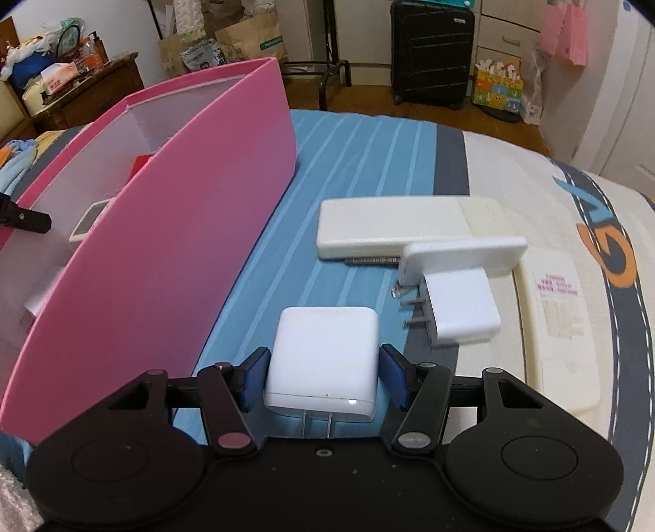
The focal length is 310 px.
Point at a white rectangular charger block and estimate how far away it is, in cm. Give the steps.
Pixel: (326, 350)
Edge pixels: (271, 359), (377, 365)
Size in the image = √((377 − 271)² + (365 − 359)²) = 106 px
Real size ≈ 4.4 cm
Depth = focal length × real size / size in the image = 310 × 4.4 / 106 = 12.9 cm
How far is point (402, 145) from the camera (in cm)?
28.8
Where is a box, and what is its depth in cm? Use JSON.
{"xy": [492, 91], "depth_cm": 110.4}
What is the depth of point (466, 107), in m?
1.205
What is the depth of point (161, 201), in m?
0.127
